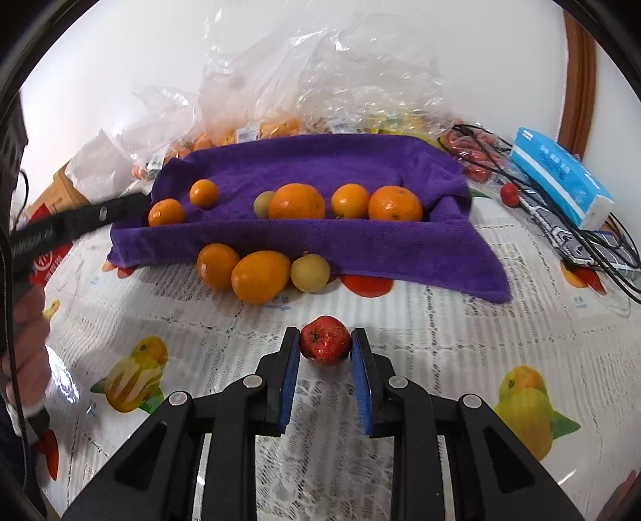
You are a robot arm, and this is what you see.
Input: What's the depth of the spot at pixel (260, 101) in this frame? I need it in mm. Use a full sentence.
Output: From where the picture was taken, the spot at pixel (260, 101) is about 306 mm away.
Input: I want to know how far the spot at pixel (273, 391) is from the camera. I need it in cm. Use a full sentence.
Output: Relative to the camera, the spot at pixel (273, 391) sits at a depth of 7.3 cm.
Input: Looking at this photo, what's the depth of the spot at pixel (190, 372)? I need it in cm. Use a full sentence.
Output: The spot at pixel (190, 372) appears at a camera distance of 12.7 cm.
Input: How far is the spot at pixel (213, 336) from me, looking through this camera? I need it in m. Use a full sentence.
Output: Measured from the camera, the spot at pixel (213, 336) is 0.144 m away.
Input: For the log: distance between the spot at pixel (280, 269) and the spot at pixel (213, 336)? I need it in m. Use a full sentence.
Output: Taking depth into account, the spot at pixel (280, 269) and the spot at pixel (213, 336) are 0.062 m apart.
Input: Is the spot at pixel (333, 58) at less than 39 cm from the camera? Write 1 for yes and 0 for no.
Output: 1
